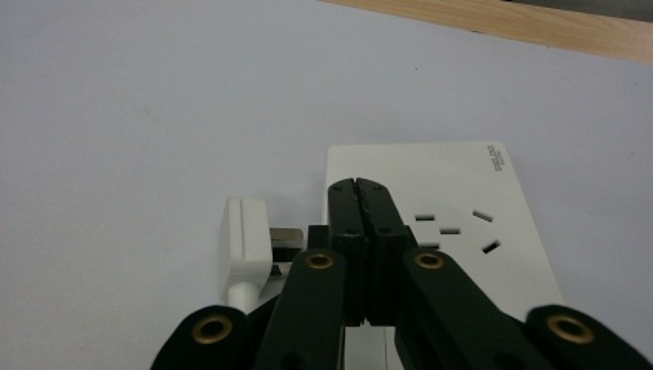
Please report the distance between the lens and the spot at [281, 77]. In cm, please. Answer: 24.0
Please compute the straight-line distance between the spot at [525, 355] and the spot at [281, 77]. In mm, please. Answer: 226
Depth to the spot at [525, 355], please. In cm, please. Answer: 4.8
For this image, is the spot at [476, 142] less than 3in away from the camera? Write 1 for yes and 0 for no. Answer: 0
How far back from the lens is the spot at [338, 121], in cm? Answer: 21.0
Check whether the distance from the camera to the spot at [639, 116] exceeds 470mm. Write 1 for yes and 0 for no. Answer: 0
